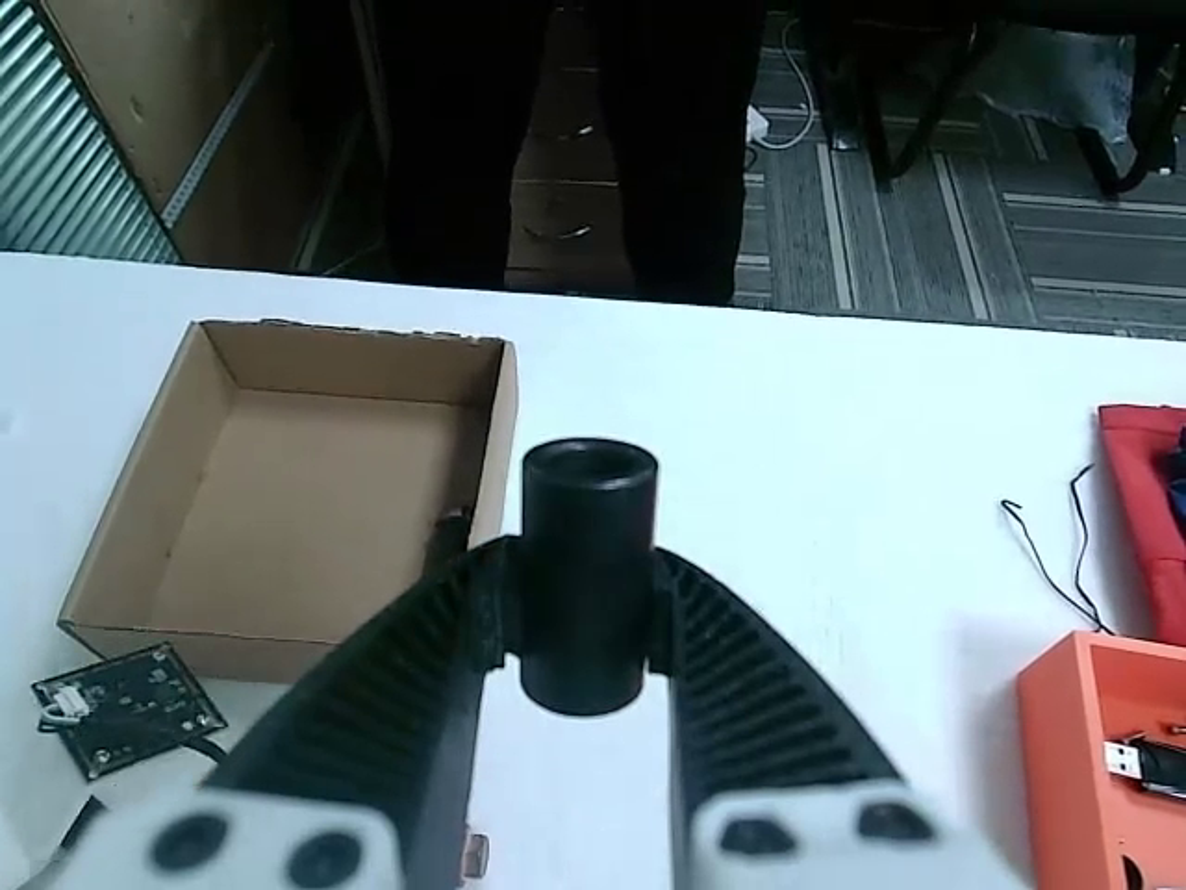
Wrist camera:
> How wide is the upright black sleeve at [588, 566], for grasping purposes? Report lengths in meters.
0.024 m
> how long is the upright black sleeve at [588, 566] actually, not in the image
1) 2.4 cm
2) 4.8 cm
2
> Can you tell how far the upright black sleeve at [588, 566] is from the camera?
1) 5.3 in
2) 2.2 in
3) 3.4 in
1
